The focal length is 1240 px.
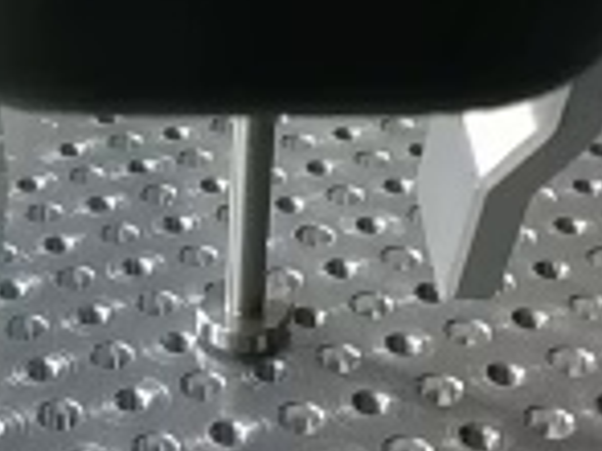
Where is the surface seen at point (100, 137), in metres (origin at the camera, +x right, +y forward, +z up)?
(-0.052, 0.322, 0.023)

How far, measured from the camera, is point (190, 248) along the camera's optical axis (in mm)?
281

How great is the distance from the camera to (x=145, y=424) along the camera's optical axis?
0.23 metres

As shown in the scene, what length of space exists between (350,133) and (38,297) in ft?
0.35

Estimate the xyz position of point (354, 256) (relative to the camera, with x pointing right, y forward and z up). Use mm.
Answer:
(12, 283, -7)

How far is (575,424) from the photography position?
0.24m

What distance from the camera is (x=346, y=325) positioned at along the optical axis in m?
0.26

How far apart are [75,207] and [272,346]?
0.07m

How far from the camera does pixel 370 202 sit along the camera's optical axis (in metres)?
0.30

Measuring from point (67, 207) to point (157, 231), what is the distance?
0.079ft

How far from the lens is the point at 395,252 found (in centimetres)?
28.5

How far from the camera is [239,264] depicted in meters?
0.24

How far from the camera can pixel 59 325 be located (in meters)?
0.25

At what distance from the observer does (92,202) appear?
0.966 ft

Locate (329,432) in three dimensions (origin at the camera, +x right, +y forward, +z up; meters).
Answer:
(0.005, 0.232, -0.038)
